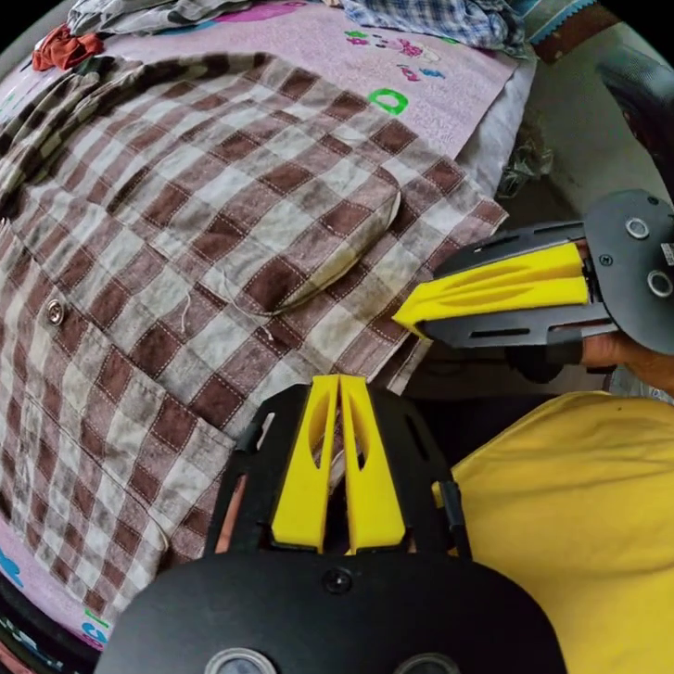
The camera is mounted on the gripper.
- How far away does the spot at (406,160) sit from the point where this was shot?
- 0.234 metres.
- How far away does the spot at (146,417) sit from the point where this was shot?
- 0.162 metres.
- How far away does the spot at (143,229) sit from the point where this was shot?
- 0.181 metres.
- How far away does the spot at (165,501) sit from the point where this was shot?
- 0.166 metres.
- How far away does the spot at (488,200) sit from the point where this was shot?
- 0.257 metres.
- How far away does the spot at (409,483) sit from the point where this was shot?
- 0.068 metres.
